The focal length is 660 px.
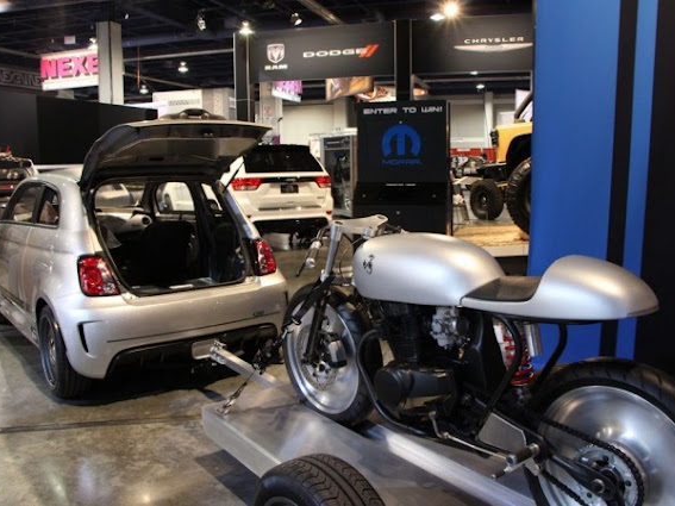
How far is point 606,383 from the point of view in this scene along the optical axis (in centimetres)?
199

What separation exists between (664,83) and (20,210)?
4658 millimetres

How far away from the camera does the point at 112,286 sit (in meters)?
3.76

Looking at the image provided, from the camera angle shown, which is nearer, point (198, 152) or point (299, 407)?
point (299, 407)

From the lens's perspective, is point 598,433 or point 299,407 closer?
point 598,433

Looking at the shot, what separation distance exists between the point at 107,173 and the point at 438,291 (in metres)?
2.64

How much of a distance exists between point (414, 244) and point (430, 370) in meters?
0.42

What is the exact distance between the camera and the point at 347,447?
256 centimetres

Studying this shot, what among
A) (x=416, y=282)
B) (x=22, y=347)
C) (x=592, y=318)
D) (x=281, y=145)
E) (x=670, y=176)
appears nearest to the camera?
(x=592, y=318)

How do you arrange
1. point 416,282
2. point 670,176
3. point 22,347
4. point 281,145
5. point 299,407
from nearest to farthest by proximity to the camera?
point 416,282 < point 299,407 < point 670,176 < point 22,347 < point 281,145

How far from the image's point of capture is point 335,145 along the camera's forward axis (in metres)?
17.0

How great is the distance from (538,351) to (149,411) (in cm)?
257

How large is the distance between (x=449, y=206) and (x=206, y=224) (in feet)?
7.44

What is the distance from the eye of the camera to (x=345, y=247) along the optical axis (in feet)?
10.0

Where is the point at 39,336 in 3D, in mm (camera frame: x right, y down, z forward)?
(-1888, 528, 4177)

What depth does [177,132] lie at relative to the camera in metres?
3.53

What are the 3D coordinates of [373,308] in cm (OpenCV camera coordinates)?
(13, 21, 250)

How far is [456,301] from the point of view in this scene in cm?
206

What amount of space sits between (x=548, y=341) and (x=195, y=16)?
14.9 metres

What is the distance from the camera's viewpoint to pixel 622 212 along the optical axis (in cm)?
364

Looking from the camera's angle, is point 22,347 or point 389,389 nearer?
point 389,389

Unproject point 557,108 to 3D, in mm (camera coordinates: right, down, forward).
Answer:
(1235, -808, 3721)

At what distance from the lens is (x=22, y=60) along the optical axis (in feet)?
79.2
